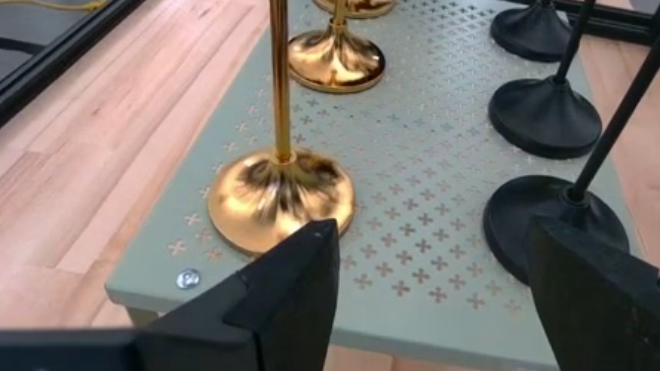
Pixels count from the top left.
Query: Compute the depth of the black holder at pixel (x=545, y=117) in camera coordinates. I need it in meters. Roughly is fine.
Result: 0.28 m
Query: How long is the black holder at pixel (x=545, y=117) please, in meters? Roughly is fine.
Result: 0.07 m
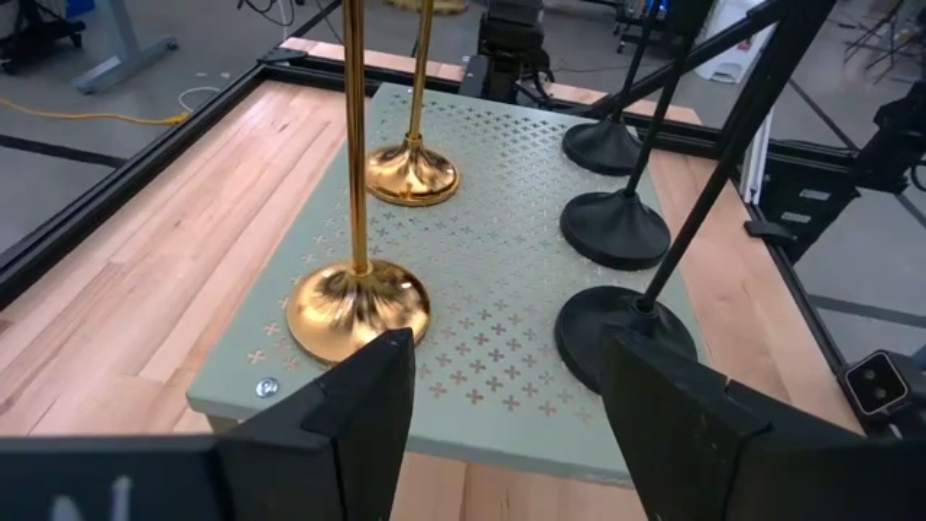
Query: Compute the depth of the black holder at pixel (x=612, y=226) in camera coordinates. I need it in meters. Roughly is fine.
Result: 0.29 m
